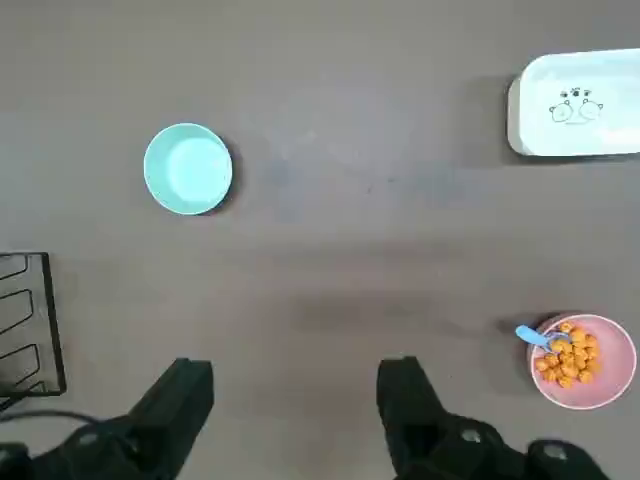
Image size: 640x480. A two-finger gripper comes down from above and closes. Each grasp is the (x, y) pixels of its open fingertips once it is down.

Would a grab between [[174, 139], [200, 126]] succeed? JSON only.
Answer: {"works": false, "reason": "too_narrow"}

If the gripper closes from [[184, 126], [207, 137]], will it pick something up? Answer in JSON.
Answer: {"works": false, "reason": "too_narrow"}

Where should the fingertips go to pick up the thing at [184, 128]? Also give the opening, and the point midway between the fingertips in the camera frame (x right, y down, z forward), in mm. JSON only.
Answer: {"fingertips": [[195, 145], [197, 119]], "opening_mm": 35, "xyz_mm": [-174, -154, 530]}

